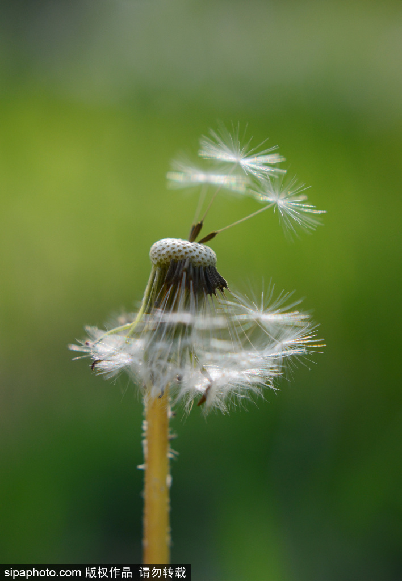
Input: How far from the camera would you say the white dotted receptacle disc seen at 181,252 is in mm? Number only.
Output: 90
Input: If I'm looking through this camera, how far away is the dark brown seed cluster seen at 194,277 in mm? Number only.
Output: 91
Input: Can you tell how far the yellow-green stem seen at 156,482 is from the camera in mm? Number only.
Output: 88
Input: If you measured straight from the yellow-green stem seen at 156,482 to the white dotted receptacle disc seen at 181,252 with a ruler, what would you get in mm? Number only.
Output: 35
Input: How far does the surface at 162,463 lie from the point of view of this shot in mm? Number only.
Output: 88
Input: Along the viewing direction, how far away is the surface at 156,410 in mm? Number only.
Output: 87
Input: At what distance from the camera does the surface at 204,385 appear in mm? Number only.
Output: 93
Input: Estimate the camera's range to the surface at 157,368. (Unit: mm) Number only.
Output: 91
